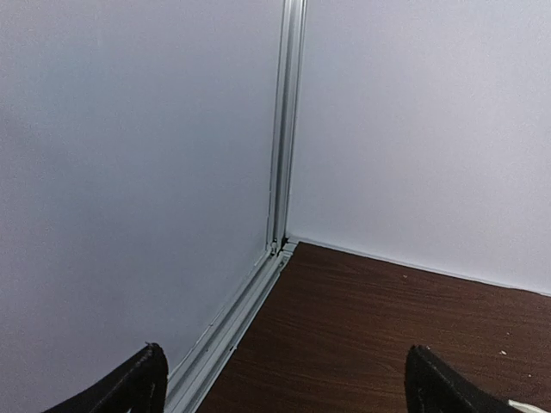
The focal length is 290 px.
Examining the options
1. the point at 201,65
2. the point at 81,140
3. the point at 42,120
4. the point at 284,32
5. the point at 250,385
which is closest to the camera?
the point at 42,120

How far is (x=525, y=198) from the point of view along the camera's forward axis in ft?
1.286

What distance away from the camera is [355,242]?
1.769ft

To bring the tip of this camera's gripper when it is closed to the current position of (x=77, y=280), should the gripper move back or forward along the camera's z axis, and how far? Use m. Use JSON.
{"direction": "forward", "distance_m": 0.057}

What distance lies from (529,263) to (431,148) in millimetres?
316

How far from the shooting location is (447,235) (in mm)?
470

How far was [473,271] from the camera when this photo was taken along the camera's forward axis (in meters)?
0.473

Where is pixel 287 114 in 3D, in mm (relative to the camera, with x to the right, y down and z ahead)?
(7, -167, 464)

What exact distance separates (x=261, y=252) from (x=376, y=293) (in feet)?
0.679

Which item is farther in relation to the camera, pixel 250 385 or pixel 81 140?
pixel 250 385

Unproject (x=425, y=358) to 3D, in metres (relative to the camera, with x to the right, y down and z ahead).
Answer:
(0.046, 0.047, 0.079)

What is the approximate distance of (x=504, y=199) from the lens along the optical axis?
408 mm

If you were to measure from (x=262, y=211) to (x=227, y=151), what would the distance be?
173 mm

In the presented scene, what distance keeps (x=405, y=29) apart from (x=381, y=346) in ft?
1.540

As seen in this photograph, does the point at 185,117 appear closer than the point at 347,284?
Yes

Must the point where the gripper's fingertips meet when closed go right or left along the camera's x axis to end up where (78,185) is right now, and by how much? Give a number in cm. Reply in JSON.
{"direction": "left", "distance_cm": 12.3}

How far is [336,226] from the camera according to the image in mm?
541

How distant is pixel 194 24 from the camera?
20.2 centimetres

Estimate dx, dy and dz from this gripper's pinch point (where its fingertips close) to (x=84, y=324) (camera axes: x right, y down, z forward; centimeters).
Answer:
(-13.7, 2.2, 6.4)

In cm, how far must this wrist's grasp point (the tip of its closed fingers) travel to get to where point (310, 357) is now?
24.8

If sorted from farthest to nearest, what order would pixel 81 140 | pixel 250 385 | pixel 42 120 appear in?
1. pixel 250 385
2. pixel 81 140
3. pixel 42 120

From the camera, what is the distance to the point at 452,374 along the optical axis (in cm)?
6.7

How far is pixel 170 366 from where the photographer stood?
268 millimetres

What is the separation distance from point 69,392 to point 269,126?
0.413m

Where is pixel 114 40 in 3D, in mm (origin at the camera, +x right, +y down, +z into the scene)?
(-104, -108, 136)

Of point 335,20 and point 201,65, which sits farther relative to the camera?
point 335,20

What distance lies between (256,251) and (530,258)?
0.531 m
